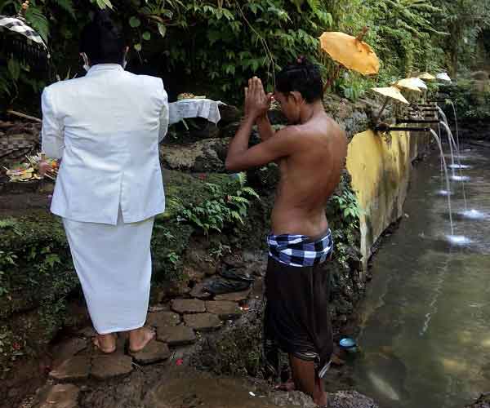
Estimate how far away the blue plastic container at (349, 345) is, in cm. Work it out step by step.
Endpoints: (338, 345), (357, 345)
Physical size ≈ 20.5 cm
Size in pixels = 357 − 338 = 19 px
Focal length ≈ 470 px
Distance = focal length × physical size ÷ size in pixels = 470 × 20.5 ÷ 19 = 507.1 cm
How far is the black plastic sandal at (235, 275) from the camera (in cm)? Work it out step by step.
Endpoints: (220, 273), (253, 278)
Physical size ≈ 31.6 cm
Size in pixels = √((253 − 220)² + (278 − 273)²) = 33 px
Distance = focal length × physical size ÷ size in pixels = 470 × 31.6 ÷ 33 = 450.1 cm
